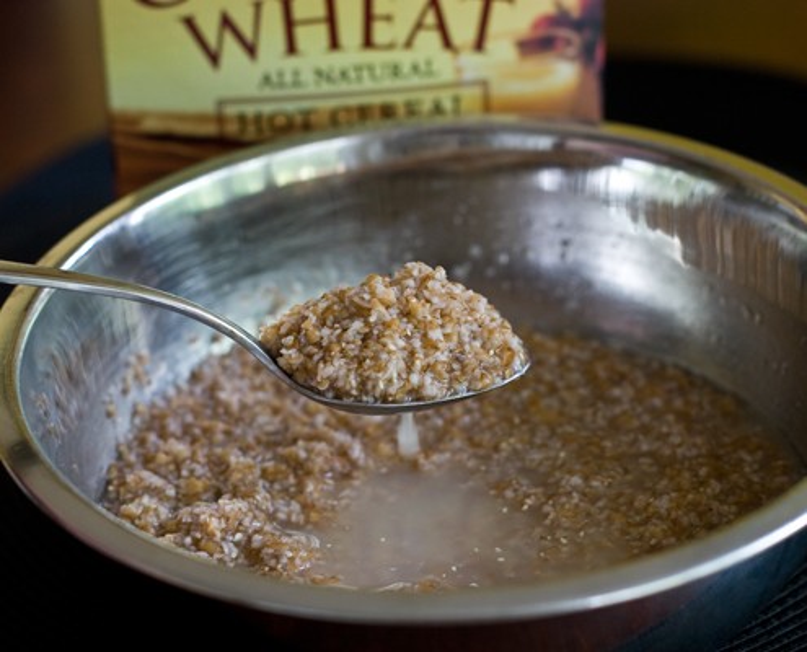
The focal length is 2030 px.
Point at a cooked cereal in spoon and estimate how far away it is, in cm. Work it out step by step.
Pixel: (396, 341)
Edge pixels: (263, 341), (520, 341)
Size in the image = 520 − 263 = 257 px
Actual size ≈ 6.0 cm
Distance = focal length × actual size ÷ size in the image = 2030 × 6.0 ÷ 257 = 47.4 cm
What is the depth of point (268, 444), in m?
0.516
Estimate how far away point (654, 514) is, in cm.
47.7
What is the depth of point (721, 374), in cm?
53.9
